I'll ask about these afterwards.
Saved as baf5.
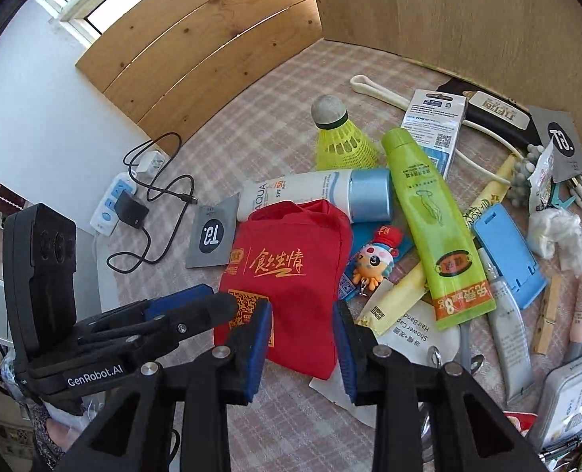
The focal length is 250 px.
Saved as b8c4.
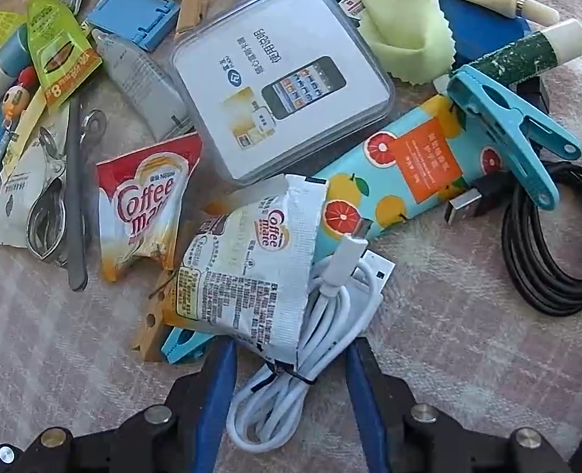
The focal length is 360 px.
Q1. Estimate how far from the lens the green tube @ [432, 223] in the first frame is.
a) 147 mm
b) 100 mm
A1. a) 147 mm

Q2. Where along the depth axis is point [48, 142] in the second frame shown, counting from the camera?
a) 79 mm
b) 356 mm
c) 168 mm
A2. c) 168 mm

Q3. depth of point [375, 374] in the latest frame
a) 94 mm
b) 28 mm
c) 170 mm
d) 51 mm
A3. a) 94 mm

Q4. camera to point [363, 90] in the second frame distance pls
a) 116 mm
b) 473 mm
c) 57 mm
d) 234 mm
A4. a) 116 mm

